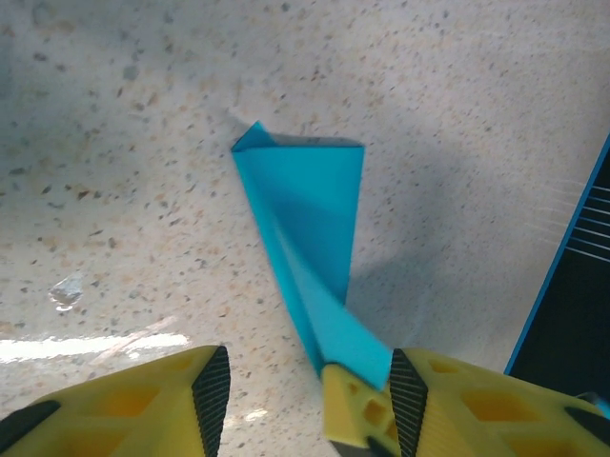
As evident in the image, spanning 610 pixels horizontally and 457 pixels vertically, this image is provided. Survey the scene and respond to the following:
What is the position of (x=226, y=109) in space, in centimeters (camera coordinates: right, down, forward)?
(-2.9, -4.3, 13.4)

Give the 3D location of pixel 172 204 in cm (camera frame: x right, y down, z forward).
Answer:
(-4.7, -0.8, 13.2)

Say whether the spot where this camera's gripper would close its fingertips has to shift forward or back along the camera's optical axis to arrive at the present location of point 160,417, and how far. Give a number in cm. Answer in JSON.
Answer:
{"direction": "back", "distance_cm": 3.4}

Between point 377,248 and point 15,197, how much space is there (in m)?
0.18

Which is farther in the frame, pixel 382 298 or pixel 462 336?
pixel 462 336

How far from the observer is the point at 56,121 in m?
0.10

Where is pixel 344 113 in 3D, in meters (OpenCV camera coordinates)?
(0.019, -0.054, 0.174)

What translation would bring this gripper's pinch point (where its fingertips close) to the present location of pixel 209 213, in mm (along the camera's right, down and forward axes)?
(-38, -40, 51)

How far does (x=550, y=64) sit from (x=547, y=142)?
89mm

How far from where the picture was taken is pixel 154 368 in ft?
0.25

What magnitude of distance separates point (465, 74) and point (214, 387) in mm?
235

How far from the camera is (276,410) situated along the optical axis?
0.22 meters

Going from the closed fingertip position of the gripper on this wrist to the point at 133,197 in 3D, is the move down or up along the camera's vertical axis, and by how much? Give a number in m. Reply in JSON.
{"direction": "up", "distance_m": 0.044}

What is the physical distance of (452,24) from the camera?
0.21 m

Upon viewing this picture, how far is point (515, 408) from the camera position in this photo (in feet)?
0.21

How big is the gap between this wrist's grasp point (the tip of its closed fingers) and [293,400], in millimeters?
148

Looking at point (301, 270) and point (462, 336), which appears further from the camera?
point (462, 336)

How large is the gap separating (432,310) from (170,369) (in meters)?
0.28

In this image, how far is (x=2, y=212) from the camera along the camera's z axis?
0.10 metres

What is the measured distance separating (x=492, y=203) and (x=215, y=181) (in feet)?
0.91

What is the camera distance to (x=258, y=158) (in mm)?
149

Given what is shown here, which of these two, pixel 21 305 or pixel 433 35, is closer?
pixel 21 305

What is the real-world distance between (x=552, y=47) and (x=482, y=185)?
0.433ft

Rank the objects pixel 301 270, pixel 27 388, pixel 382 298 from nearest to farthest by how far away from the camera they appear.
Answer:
pixel 27 388, pixel 301 270, pixel 382 298

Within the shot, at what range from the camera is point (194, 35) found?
119mm

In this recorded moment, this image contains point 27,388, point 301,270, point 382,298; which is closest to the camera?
point 27,388

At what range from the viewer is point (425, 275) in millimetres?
288
